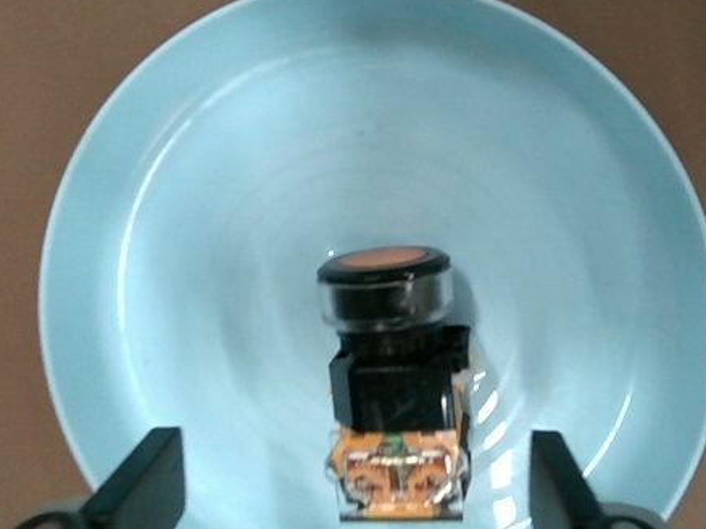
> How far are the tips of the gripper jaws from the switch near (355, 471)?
Around 0.2 in, I'd say.
